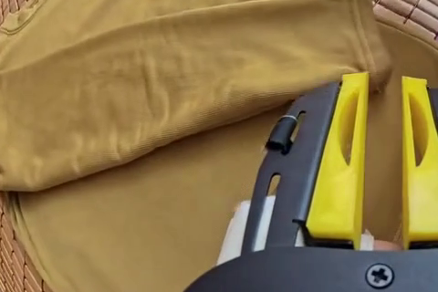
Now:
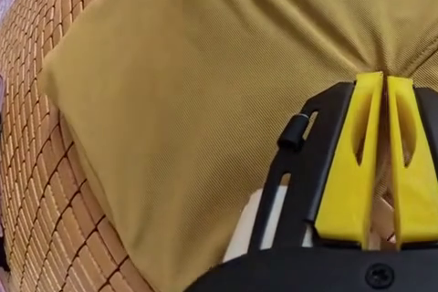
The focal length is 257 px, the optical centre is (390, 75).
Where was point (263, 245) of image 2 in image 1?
on the gripper
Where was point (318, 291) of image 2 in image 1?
on the gripper
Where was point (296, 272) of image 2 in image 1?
on the gripper
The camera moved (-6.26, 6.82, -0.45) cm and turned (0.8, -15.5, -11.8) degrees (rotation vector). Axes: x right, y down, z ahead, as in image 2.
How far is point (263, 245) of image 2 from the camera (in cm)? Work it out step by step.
Match in image 1: it moves with the camera, so can't triangulate
Estimated depth ≈ 5.4 cm
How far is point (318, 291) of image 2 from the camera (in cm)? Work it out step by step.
Match in image 1: it moves with the camera, so can't triangulate
Estimated depth ≈ 4.2 cm
